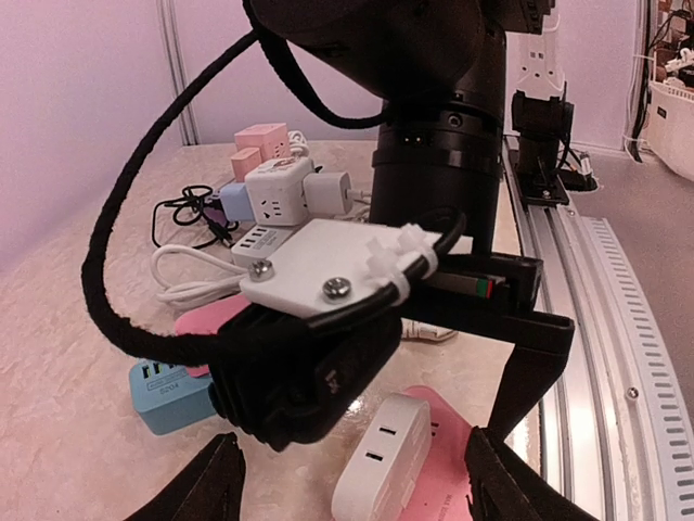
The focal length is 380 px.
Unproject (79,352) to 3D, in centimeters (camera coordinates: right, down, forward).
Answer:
(-26.4, 8.9, 30.5)

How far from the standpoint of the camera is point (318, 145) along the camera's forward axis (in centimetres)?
71.2

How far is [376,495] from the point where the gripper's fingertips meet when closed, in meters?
0.045

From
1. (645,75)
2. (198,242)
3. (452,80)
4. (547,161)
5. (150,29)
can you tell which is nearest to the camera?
(452,80)

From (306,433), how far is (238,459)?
0.026 meters

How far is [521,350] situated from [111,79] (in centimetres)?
84.0

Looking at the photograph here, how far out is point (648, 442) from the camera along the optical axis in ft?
0.614

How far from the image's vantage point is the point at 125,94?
668 millimetres

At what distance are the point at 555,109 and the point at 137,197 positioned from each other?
0.684 m

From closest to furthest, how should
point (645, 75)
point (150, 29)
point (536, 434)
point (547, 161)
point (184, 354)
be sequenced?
point (184, 354)
point (536, 434)
point (547, 161)
point (645, 75)
point (150, 29)

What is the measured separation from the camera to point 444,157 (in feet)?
0.444

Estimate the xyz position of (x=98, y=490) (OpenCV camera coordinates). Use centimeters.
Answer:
(-17.5, 16.0, 19.4)

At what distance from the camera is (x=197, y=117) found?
2.871 ft

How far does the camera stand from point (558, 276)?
34.3cm

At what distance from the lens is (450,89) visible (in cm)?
13.0

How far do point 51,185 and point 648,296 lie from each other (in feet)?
2.888

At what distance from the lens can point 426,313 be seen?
0.443ft

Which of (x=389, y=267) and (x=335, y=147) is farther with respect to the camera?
(x=335, y=147)

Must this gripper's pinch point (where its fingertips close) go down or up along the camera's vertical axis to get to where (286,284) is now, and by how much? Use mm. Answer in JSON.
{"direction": "up", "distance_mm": 45}

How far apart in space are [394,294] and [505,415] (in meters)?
0.085

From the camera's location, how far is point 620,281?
1.060 ft

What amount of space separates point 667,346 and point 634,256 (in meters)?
0.140

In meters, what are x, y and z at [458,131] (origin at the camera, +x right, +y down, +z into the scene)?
(0.041, -0.048, 0.134)

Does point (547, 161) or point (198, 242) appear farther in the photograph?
point (547, 161)

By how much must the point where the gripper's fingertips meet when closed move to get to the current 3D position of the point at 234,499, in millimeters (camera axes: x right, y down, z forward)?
(-31, 12, -9)

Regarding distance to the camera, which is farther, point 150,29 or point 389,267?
point 150,29

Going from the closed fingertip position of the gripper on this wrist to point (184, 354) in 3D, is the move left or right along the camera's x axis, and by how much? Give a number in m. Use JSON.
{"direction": "left", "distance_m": 0.034}
